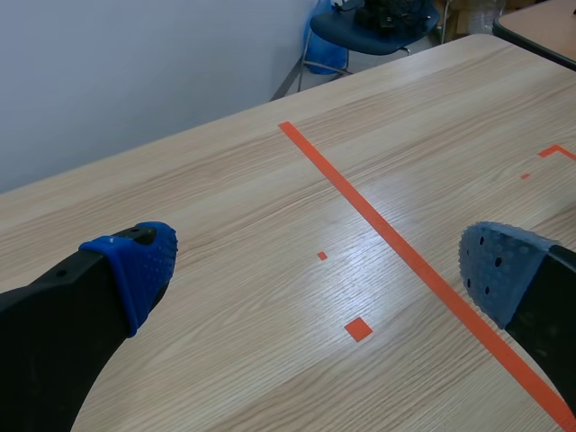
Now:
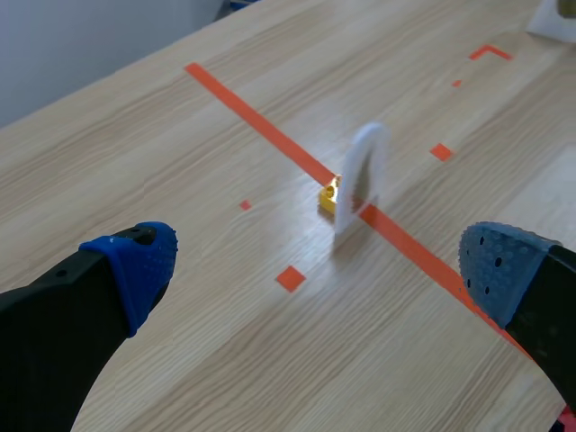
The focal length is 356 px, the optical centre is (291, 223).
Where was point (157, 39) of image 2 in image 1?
[237, 87]
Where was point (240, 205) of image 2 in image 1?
[317, 255]
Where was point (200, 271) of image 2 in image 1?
[277, 307]
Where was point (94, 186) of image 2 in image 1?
[193, 215]
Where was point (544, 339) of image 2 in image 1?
on the gripper
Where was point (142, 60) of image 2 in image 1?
[243, 113]
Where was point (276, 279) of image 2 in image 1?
[345, 327]
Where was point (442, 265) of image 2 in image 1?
[501, 343]
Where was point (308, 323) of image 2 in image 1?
[371, 373]
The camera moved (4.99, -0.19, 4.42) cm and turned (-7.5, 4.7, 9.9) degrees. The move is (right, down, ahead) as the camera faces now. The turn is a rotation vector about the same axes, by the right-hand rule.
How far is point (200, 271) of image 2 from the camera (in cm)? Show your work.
Match in image 1: (277, 307)
Lens distortion: small
Without the rotation = (277, 307) rotated by (7.5, -4.7, -9.9) degrees = (259, 263)
Shift in x = 259 - 200 = 59 px
Pixels from centre = 259 - 291 = -32 px
Depth = (focal length * move right - pixels from centre * move ahead) / shift = (356 * 4.99 - (-32) * 4.42) / 59 = (1776.44 - (-141.44)) / 59 = 1917.88 / 59 = 32.5 cm
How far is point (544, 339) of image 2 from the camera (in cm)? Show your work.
Match in image 1: it moves with the camera, so can't triangulate
Depth by eye ~ 8.1 cm
